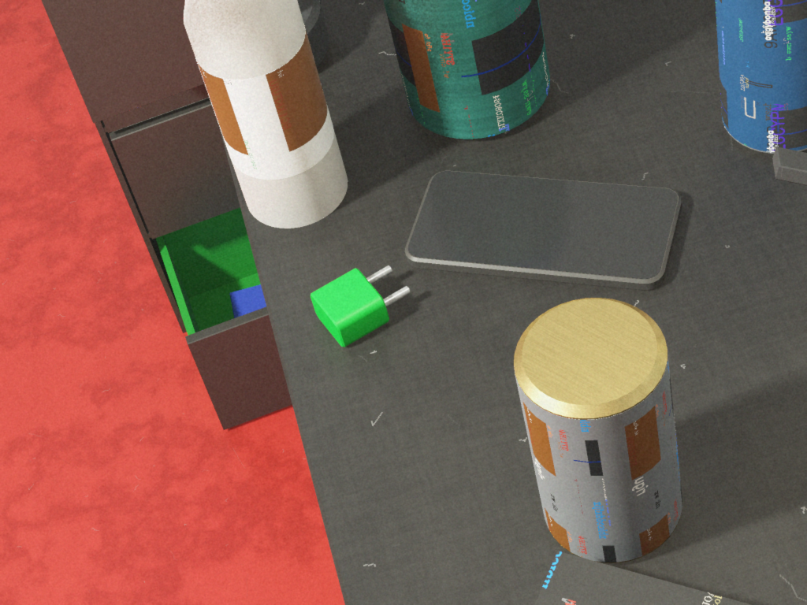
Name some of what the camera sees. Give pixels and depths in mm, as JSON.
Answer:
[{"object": "charger", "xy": [354, 305], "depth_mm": 945}]

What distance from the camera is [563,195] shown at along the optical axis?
98.7cm

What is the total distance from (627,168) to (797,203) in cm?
9.7

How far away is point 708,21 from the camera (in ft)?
3.509

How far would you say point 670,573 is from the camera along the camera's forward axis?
0.832 meters

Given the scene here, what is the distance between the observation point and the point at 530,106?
40.55 inches

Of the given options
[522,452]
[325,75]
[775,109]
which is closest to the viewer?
[522,452]

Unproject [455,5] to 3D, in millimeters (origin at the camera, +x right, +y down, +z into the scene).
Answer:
(27, -158, 956)

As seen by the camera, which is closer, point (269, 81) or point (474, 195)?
point (269, 81)

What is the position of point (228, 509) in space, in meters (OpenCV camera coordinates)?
(-0.185, 0.218, 1.896)

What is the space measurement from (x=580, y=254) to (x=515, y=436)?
0.116 metres

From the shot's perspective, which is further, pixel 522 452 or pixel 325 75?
pixel 325 75

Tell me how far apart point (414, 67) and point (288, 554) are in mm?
934

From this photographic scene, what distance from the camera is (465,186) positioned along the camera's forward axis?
3.297 feet

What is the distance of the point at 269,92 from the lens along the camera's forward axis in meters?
0.942

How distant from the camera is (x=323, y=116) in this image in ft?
3.224

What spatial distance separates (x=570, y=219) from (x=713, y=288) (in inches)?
3.49

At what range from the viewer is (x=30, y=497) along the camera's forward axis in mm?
1952
